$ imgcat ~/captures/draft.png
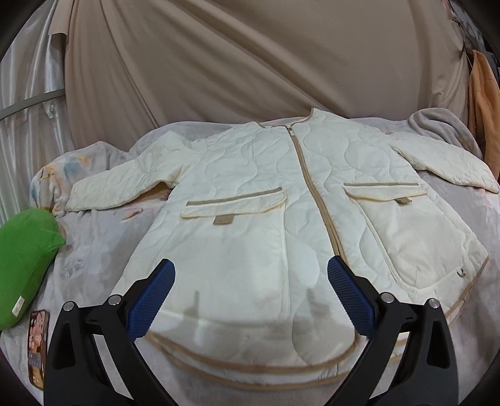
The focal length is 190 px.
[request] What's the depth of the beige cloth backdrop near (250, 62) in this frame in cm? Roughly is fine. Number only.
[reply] 43
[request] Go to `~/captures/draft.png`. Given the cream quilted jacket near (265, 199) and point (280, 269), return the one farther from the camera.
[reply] cream quilted jacket near (265, 199)
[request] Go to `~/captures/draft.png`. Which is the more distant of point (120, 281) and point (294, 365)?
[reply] point (120, 281)
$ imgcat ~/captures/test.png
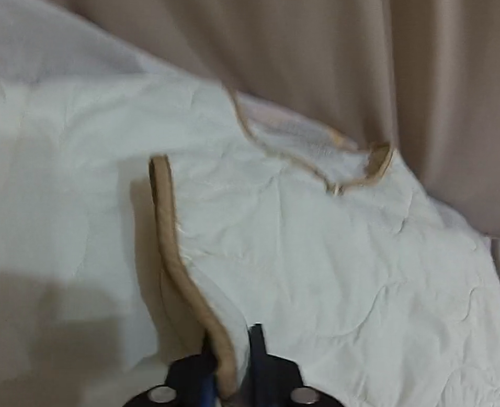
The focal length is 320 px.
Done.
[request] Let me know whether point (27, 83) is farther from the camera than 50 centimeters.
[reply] nope
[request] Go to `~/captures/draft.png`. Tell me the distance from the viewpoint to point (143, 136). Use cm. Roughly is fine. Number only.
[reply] 58
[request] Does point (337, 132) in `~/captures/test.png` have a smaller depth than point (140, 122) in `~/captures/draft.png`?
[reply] yep
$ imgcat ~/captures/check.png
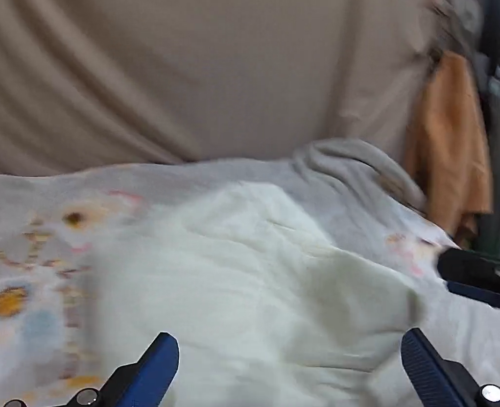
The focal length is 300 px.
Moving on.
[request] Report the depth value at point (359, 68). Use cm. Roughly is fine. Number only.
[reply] 69
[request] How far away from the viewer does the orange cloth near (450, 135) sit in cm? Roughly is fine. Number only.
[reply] 67
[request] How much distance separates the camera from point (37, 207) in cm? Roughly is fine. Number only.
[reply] 48
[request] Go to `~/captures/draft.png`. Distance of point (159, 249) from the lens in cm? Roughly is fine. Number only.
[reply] 22
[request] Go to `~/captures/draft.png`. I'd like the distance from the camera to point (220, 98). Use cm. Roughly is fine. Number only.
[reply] 52
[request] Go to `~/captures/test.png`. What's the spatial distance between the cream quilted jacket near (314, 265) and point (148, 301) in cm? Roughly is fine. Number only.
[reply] 12
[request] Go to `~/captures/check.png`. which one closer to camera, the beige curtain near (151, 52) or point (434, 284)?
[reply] point (434, 284)
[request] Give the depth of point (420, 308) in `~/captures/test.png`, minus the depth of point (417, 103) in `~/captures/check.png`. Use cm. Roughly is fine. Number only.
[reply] -51
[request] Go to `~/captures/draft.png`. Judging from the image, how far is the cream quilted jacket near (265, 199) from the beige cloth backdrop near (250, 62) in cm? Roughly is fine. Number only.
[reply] 41
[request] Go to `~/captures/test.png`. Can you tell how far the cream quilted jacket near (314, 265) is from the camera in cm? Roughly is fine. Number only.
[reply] 22
